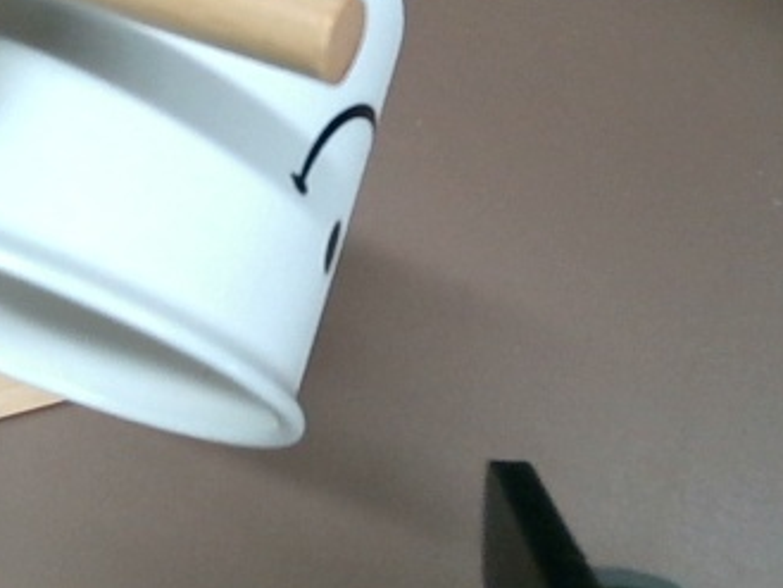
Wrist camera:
Would a gripper nudging the cup straight to the image's vertical midline push it right or left?
(A) left
(B) right
(B)
If this photo were flipped horizontally, which side would the cup be on, right or left?
(A) left
(B) right
(B)
